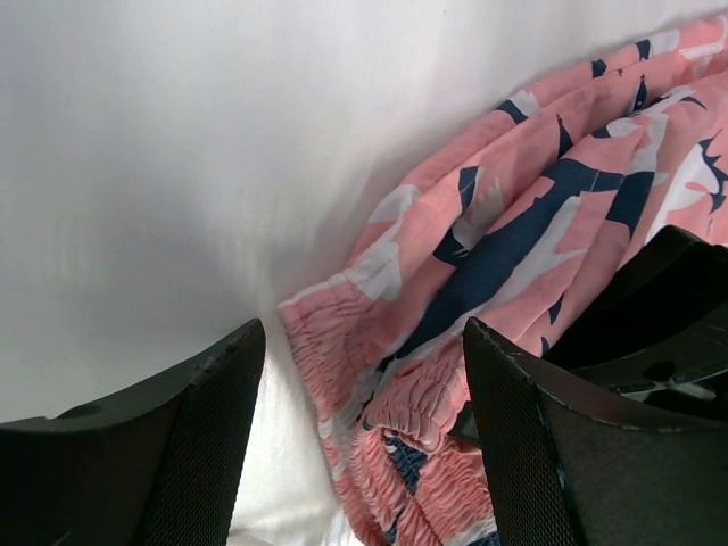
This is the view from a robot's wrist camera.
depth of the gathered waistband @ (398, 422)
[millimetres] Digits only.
156

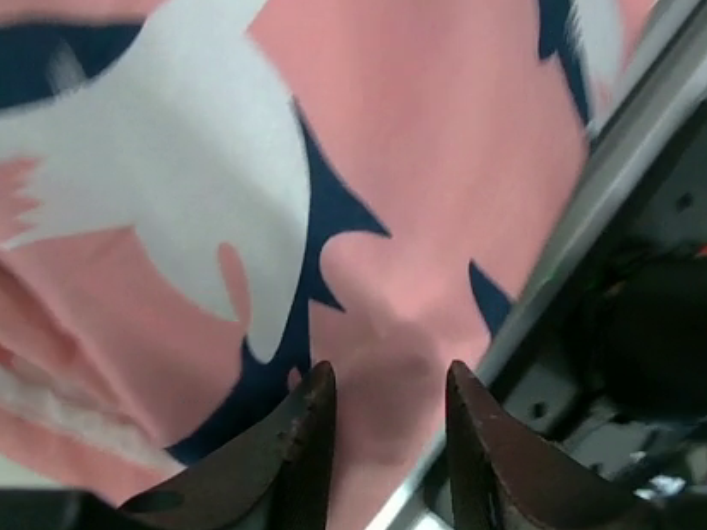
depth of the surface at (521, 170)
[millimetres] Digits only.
182

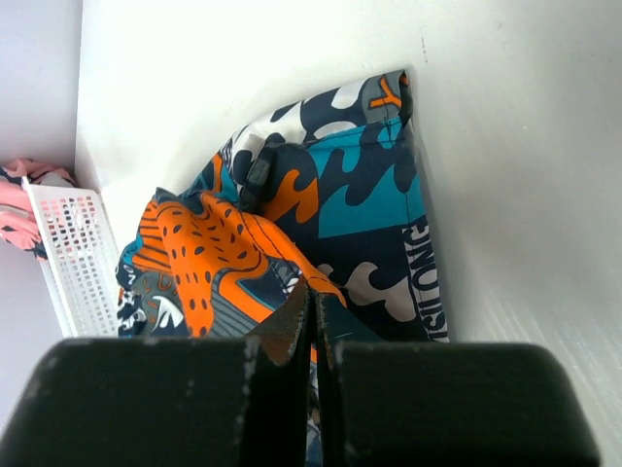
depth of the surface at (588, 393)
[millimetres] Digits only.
150

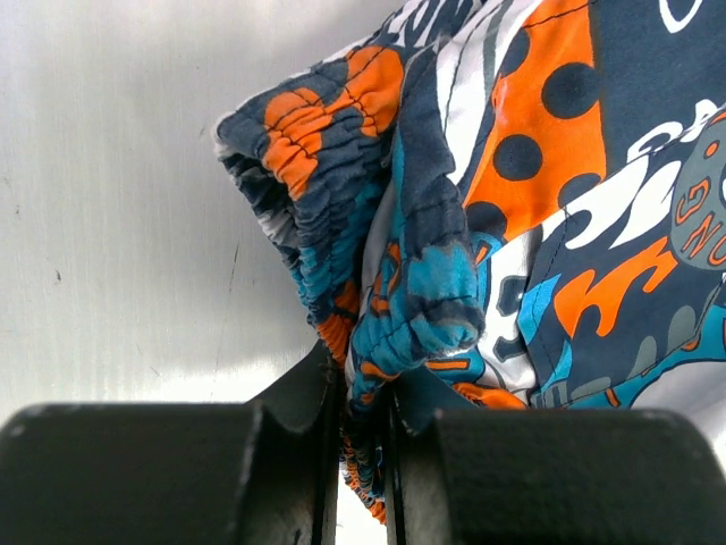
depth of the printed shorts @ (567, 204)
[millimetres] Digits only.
148

